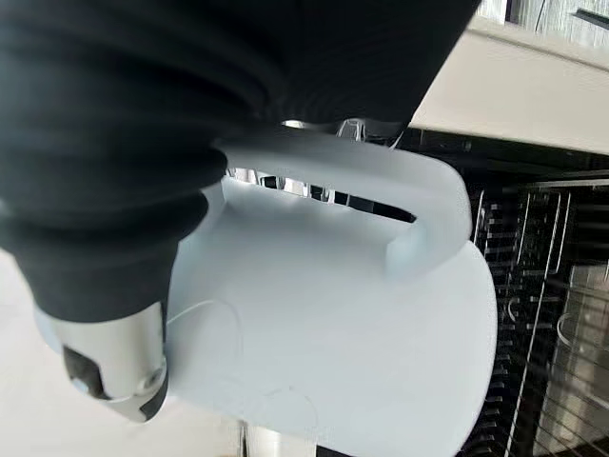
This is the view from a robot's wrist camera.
Prompt: Estimate the camera's range to pixel (x=600, y=303). I need it in metres.
Response: 0.417 meters

Prompt: Estimate the camera's range to pixel (x=329, y=149). I need it in metres.
Response: 0.063 meters

Prompt: Estimate the camera's range to pixel (x=62, y=128). I need it in metres.
Response: 0.042 meters

Prompt: Estimate the camera's range to pixel (x=217, y=278). I need it in metres.
Response: 0.100 meters

Prompt: Estimate the camera's range to pixel (x=523, y=302). I need it in metres.
Response: 0.391 meters

